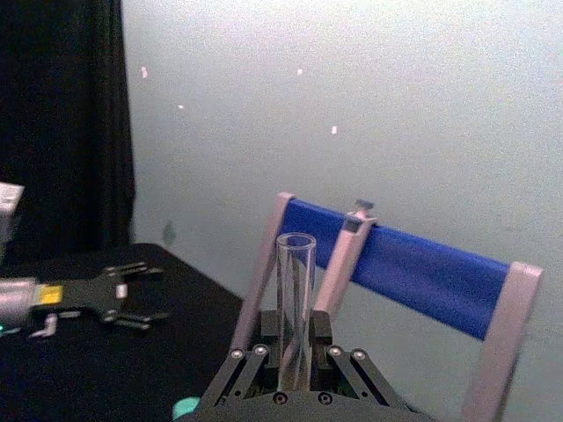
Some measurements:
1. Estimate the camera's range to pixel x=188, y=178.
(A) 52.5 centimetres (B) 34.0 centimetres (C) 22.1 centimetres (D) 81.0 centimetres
(D)
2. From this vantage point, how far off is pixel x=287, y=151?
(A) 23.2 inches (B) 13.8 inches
(A)
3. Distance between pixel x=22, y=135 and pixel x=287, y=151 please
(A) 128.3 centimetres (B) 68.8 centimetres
(B)
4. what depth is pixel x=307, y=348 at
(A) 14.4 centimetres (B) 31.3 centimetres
(A)
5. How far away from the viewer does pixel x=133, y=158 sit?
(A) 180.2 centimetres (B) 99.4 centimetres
(B)
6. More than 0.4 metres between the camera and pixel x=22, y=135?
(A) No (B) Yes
(B)
